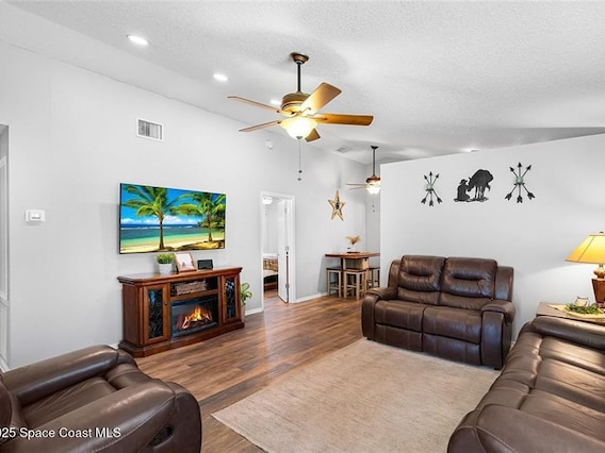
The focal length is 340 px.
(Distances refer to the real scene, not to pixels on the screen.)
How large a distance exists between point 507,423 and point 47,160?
14.7ft

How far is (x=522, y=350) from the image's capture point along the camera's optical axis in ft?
8.20

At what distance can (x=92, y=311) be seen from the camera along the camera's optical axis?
3.97m

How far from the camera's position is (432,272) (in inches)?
171

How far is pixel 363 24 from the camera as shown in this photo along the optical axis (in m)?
2.67

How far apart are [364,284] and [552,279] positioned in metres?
3.87

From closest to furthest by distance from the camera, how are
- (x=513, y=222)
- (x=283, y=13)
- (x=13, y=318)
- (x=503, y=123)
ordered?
(x=283, y=13), (x=13, y=318), (x=513, y=222), (x=503, y=123)

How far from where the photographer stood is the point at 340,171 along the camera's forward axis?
7.92 meters

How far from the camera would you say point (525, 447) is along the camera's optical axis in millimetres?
1232

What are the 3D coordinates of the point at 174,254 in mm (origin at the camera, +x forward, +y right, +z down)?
(4598, -1716, 379)

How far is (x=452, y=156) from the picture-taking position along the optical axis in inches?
186

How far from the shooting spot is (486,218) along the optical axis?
4.40m

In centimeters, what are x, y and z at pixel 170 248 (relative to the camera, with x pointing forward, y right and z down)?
(462, -177, 29)

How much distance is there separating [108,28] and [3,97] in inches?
55.7

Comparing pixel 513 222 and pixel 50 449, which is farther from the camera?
pixel 513 222

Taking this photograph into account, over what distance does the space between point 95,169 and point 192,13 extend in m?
2.32

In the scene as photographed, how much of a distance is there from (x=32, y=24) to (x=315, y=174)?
5008 mm

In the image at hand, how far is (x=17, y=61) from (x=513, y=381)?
5081mm

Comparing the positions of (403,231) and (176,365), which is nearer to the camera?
(176,365)

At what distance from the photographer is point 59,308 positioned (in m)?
3.72

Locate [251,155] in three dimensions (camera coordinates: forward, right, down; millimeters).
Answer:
(5827, -861, -1216)

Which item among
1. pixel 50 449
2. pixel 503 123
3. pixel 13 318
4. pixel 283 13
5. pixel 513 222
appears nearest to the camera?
pixel 50 449

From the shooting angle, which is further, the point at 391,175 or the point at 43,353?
the point at 391,175
